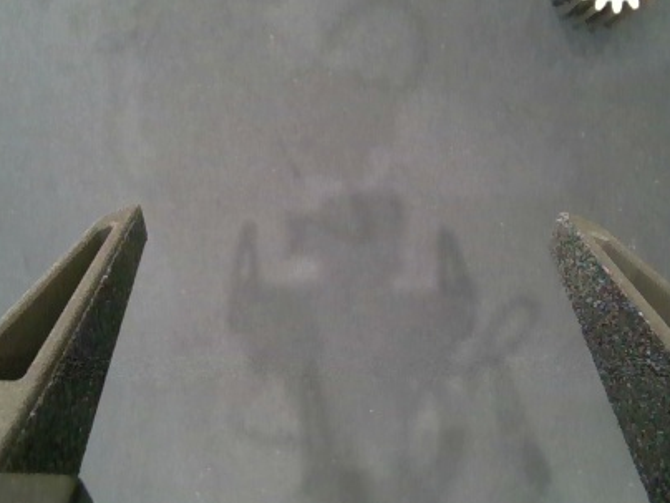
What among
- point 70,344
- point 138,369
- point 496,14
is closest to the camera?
point 70,344

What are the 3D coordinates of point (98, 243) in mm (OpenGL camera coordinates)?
(-48, 2, -106)

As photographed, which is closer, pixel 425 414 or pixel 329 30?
pixel 329 30

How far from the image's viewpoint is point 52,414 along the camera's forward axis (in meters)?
0.076

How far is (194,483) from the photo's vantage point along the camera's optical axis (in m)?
0.306

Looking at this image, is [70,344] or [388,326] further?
[388,326]

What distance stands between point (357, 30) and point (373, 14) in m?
0.012

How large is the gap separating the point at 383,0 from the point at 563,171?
0.416 feet

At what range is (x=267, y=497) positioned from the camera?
307 mm

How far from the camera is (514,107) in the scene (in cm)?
27.9

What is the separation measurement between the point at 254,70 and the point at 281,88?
0.66 inches

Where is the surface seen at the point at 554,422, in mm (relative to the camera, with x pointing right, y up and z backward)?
(119, -93, -302)

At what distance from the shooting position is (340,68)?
0.276 m

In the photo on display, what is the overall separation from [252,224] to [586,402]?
0.204 meters

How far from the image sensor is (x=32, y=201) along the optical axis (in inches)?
11.11

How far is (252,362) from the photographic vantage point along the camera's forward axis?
11.68 inches

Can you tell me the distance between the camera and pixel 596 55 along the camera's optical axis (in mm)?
276

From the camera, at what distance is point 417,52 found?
10.82 inches

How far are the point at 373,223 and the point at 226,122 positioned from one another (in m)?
0.094

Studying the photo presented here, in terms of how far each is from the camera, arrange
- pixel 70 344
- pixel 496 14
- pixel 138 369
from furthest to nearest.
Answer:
pixel 138 369 → pixel 496 14 → pixel 70 344

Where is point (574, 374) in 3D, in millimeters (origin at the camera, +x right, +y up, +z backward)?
(129, -66, -298)

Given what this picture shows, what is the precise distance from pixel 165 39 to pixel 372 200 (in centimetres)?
13.7

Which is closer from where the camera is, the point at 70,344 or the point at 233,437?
the point at 70,344
